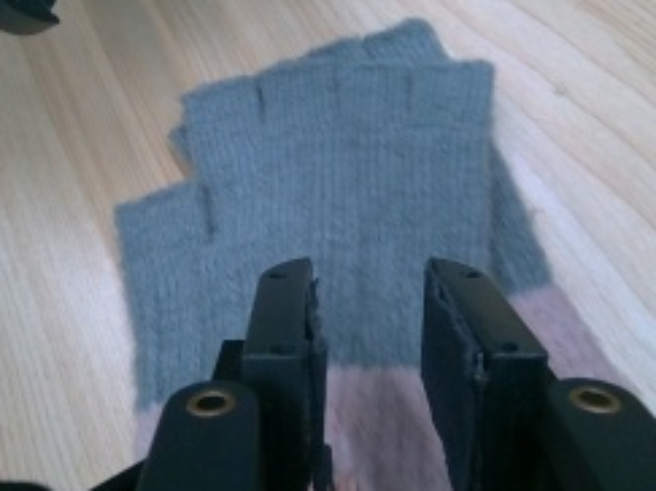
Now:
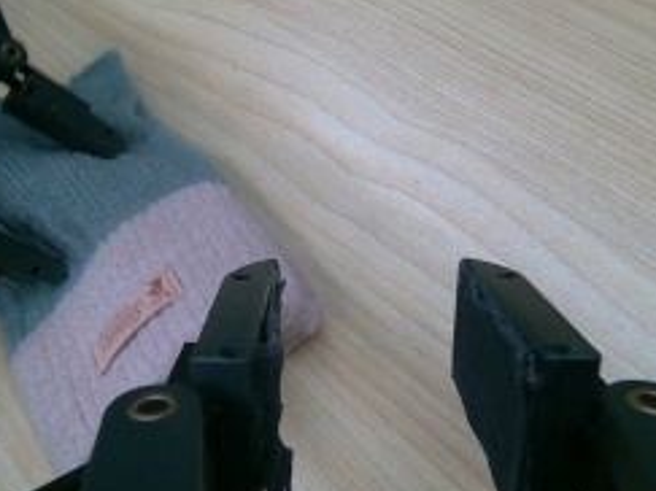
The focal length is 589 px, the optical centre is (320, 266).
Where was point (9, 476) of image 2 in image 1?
out of view
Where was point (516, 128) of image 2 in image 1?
out of view
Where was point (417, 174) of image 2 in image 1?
out of view
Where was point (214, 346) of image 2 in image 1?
on the gripper
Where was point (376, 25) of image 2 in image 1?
out of view
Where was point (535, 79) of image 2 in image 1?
out of view
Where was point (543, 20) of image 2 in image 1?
out of view
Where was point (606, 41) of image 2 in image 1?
out of view
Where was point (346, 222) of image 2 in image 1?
out of view
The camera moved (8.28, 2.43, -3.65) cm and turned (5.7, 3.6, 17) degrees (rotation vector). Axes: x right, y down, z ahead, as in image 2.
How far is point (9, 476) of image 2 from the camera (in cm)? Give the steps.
In image 1: out of view, so can't triangulate
Depth ~ 18.4 cm
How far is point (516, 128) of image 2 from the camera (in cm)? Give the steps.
In image 1: out of view, so can't triangulate
Depth ~ 20.1 cm
